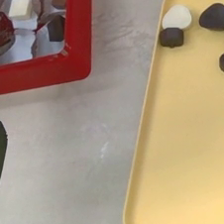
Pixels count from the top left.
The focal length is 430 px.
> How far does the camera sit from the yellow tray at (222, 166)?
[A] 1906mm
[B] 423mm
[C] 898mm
B
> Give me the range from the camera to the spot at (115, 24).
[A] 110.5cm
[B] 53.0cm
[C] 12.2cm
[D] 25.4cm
B
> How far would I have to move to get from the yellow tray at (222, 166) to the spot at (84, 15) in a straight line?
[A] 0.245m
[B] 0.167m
A
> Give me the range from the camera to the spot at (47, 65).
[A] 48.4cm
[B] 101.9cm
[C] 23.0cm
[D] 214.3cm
A
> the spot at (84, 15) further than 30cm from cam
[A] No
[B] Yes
B
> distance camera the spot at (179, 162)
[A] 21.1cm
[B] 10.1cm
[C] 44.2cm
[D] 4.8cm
C
